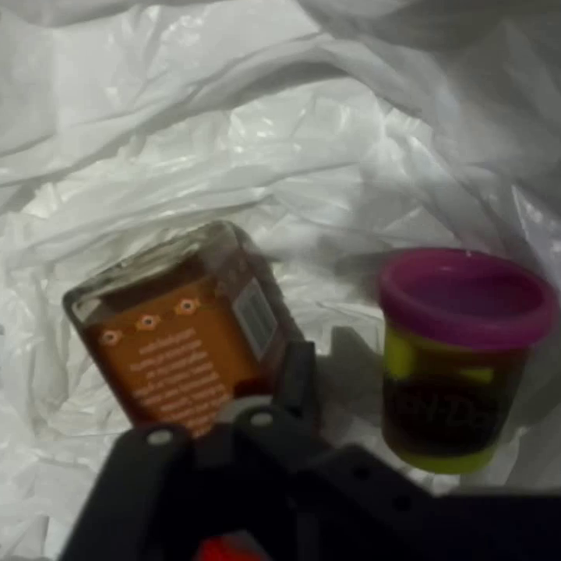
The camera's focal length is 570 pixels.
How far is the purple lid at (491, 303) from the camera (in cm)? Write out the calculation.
Real size ~ 4.9 cm
Opposite edges: (379, 282), (556, 316)
Size in pixels = sqrt((556 - 379)**2 + (316 - 282)**2) = 180 px
Distance from the camera = focal length * real size / size in pixels = 570 * 4.9 / 180 = 15.5 cm
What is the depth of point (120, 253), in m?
0.187
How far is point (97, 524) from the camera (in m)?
0.086
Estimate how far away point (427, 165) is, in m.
0.177
